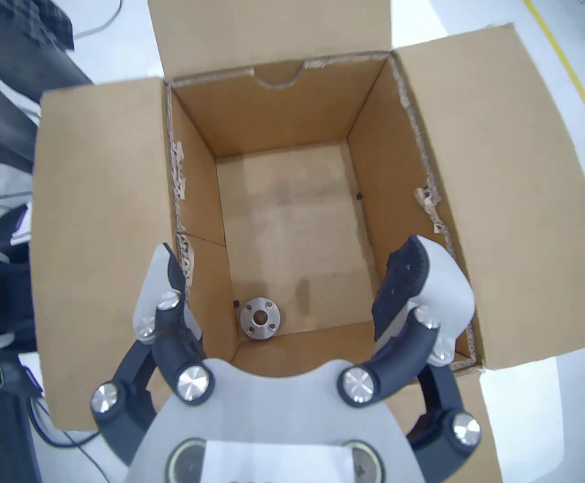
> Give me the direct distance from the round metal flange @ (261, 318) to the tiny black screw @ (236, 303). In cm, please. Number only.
4.2
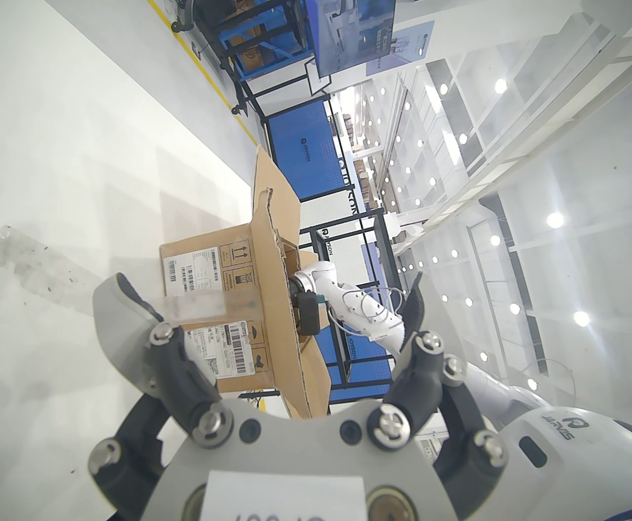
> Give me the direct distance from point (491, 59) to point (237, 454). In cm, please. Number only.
527.3
